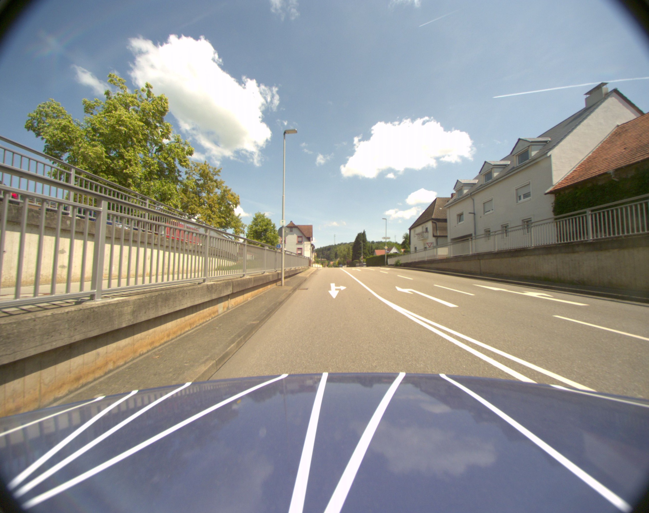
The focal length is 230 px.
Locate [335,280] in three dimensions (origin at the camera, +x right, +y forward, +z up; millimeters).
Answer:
(689, 16391, -1515)

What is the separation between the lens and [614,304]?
6810 millimetres

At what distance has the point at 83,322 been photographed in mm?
2470

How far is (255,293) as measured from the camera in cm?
839

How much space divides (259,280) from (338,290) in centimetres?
416

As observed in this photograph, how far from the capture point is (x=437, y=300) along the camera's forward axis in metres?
8.10

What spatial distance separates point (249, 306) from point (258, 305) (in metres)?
0.30

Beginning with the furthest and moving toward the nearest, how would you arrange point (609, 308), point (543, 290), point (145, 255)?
point (543, 290) → point (609, 308) → point (145, 255)

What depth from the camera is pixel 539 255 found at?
34.8ft

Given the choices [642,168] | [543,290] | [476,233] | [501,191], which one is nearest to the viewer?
[543,290]

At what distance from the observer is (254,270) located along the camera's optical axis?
8.56 meters

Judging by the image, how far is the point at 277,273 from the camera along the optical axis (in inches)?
481

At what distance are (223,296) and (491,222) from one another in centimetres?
2580

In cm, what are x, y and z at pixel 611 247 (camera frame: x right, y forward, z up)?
(988, 788, 40)

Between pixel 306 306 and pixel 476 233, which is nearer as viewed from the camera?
pixel 306 306

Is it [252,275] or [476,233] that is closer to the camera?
[252,275]

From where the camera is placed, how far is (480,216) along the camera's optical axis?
79.3 feet

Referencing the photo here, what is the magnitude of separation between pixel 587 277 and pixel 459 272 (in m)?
8.62

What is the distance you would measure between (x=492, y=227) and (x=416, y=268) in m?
8.20

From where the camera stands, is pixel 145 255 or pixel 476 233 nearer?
pixel 145 255

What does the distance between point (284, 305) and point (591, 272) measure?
11553 mm

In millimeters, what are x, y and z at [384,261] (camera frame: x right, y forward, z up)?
(13806, 53462, -588)

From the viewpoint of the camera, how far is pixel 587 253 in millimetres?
8647
